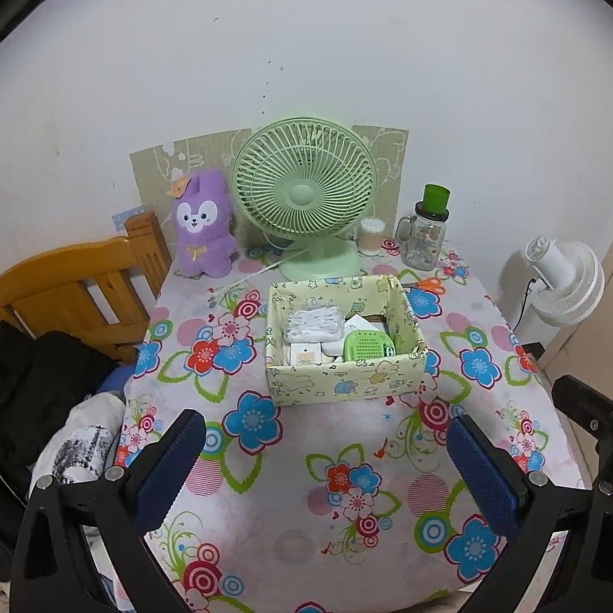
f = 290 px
If the purple plush @ column 203, row 227 were pushed straight away from the green desk fan @ column 305, row 198, which way would it move from the camera's view, right or left?
left
If the image were flipped horizontally, which would be further left, the green lid @ column 436, row 200 or the green desk fan @ column 305, row 198?
the green lid
Slicing the image top to bottom at a point between the purple plush @ column 203, row 227 and the green lid @ column 436, row 200, would the green lid @ column 436, row 200 be in the left or right half?
right
